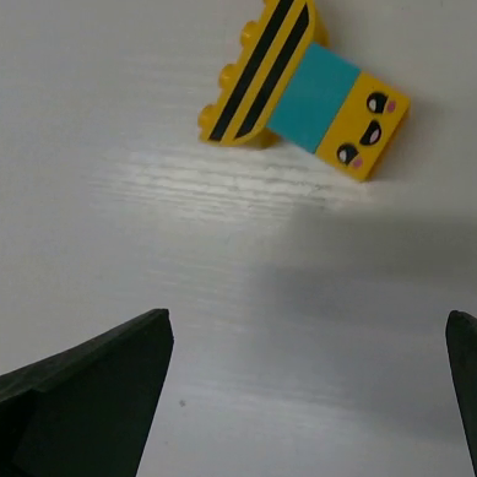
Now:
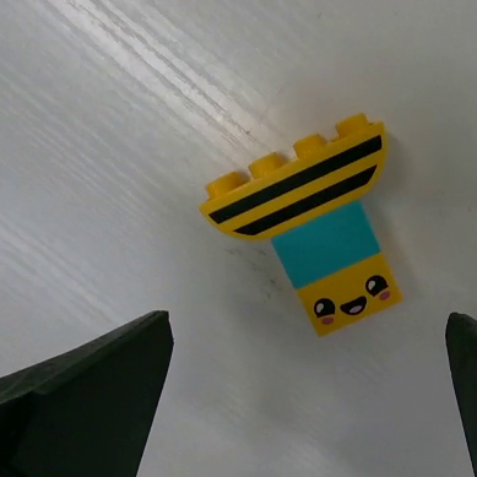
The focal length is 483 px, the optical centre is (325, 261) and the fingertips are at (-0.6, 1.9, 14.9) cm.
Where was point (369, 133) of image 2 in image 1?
out of view
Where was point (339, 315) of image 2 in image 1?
[363, 151]
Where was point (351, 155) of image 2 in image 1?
[282, 10]
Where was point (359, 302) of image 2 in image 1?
[374, 126]
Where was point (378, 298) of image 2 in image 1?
[386, 112]
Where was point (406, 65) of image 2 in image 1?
out of view
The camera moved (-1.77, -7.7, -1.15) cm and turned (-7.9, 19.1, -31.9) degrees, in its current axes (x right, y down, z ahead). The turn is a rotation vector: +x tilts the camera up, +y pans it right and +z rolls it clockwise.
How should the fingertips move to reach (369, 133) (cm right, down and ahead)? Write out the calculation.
In image 1: out of view, so can't triangulate
Estimated depth ≈ 14.9 cm
Right of the camera = (x - centre x) * depth / focal length = (369 - 325) * 14.9 / 483 = 1.4 cm
Down from the camera = (y - centre y) * depth / focal length = (133 - 261) * 14.9 / 483 = -3.9 cm
Offset = (right, down, depth) - fingertips = (1.4, -3.9, 14.9) - (-0.6, 1.9, 14.9) = (2.0, -5.8, 0.0) cm
Between the fingers? no
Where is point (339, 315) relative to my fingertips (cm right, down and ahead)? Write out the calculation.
In image 1: (363, 151)
Lens distortion: small
Corrected for the turn = (363, 151) rotated by (7.9, -19.1, 31.9) degrees = (281, 74)
Parallax in y = 74 - 315 = -241 px
Pixels from centre = 74 - 261 = -187 px
Depth = (focal length * move down - pixels from centre * move ahead) / parallax = (483 * (-7.7) - (-187) * (-1.15)) / (-241) = (-3719.1 - 215.05) / (-241) = -3934.15 / (-241) = 16.3 cm
Right of the camera = (x - centre x) * depth / focal length = (339 - 325) * 16.3 / 483 = 0.5 cm
Down from the camera = (y - centre y) * depth / focal length = (315 - 261) * 16.3 / 483 = 1.8 cm
Offset = (right, down, depth) - fingertips = (0.5, 1.8, 16.3) - (-0.6, 1.9, 14.9) = (1.1, -0.1, 1.4) cm
Between the fingers? maybe
